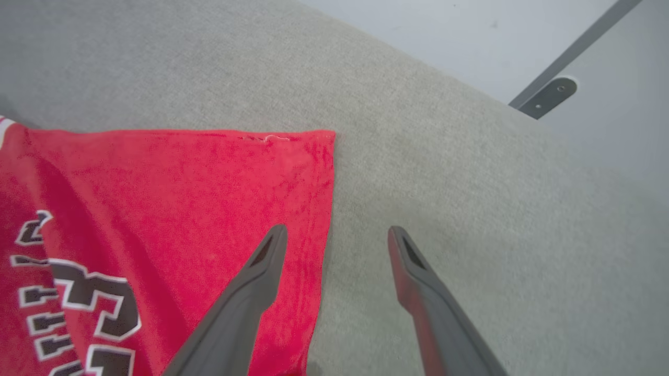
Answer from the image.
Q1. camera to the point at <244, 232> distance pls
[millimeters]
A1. 203 millimeters

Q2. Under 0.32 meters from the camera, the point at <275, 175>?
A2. Yes

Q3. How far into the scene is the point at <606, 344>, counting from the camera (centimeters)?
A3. 21.2 centimeters

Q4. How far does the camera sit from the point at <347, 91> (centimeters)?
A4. 25.6 centimeters

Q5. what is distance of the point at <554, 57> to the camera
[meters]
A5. 0.363 meters

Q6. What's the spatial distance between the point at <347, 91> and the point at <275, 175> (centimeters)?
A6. 11.2 centimeters

